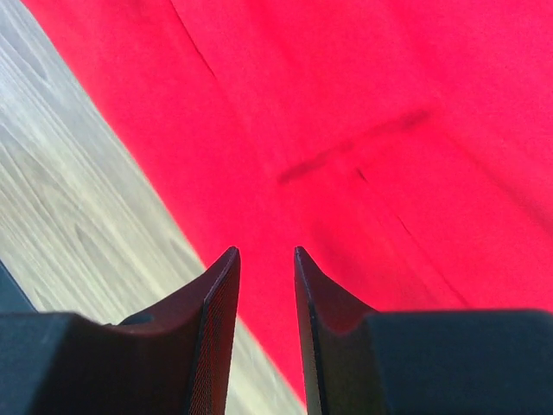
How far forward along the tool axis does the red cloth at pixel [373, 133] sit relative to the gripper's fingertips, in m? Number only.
0.052
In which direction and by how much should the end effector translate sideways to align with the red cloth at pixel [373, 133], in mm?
right 52
